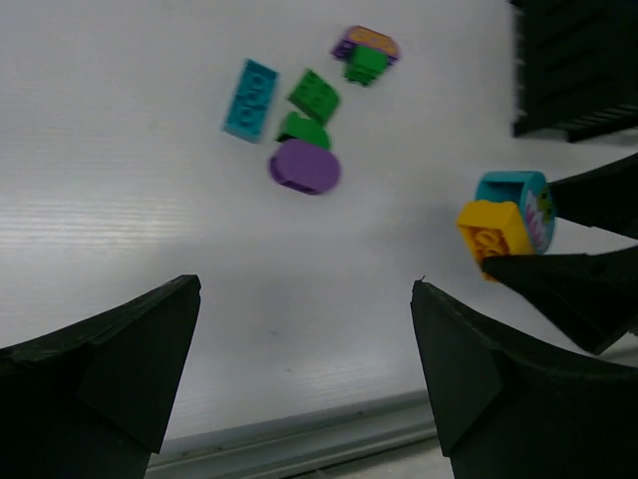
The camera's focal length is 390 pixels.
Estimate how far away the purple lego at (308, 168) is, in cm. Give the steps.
Physical span ≈ 6.3 cm
Opposite edges: (272, 155), (338, 180)
Span in pixels = √((338 − 272)² + (180 − 155)²) = 71 px
Depth = focal length × physical span ÷ span in pixels = 390 × 6.3 ÷ 71 = 34.6 cm
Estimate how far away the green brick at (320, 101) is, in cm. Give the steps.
Physical span ≈ 4.4 cm
Opposite edges: (297, 83), (334, 112)
Span in pixels = √((334 − 297)² + (112 − 83)²) = 47 px
Depth = focal length × physical span ÷ span in pixels = 390 × 4.4 ÷ 47 = 36.5 cm
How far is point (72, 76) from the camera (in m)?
0.309
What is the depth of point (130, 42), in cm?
32.4
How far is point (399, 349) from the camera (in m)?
0.417
